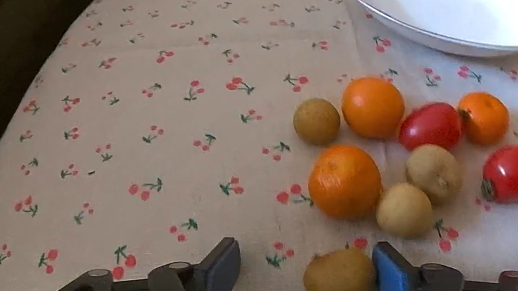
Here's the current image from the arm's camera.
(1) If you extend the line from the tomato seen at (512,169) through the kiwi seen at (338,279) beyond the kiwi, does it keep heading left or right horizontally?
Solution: Left
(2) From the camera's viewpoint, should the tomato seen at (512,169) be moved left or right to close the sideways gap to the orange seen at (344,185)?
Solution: Left
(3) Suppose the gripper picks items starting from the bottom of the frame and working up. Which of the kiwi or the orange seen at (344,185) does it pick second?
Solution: The orange
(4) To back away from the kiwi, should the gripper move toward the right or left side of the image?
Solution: Left
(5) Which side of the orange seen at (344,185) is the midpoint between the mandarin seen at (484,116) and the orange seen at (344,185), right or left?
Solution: Right
